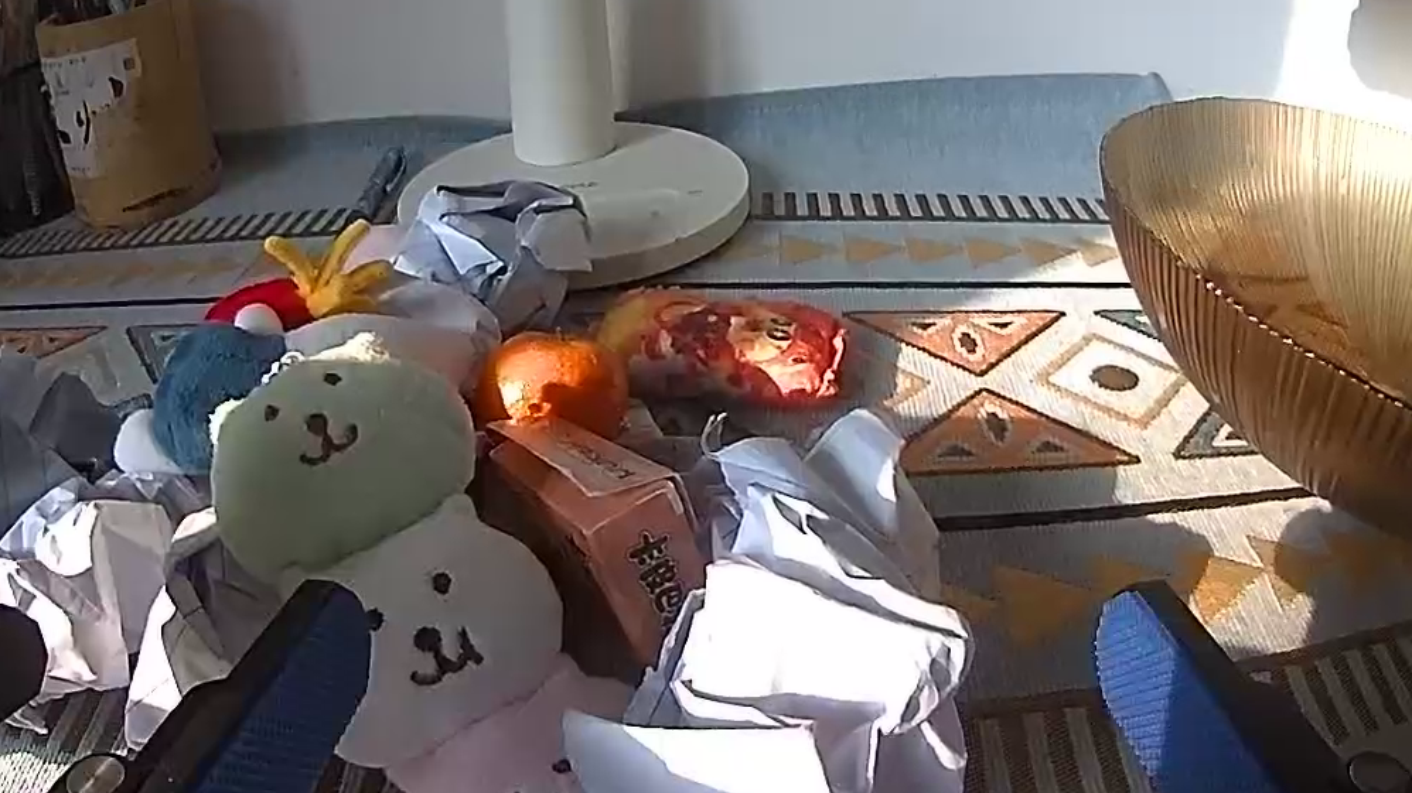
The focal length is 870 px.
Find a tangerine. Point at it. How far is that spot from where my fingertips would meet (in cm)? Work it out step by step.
Where the fingertips would meet: pixel (735, 579), depth: about 12.9 cm
Tangerine: pixel (556, 383), depth: about 20.6 cm
Ahead = object depth - fingertip depth = 20.6 - 12.9 = 7.7 cm
Right of the fingertips: about -4.2 cm
Down from the fingertips: about -2.6 cm
Straight-line distance = sqrt(ahead^2 + right^2 + down^2) = sqrt(7.7^2 + (-4.2)^2 + (-2.6)^2) = 9.1 cm
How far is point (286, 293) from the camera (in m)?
0.22
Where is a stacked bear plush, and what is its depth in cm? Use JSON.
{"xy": [379, 539], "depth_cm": 14.2}
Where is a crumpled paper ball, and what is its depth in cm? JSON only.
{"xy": [804, 694], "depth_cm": 11.1}
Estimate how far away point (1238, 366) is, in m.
0.19
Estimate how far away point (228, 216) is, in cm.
40.2
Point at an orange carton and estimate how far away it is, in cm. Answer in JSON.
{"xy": [599, 525], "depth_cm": 15.6}
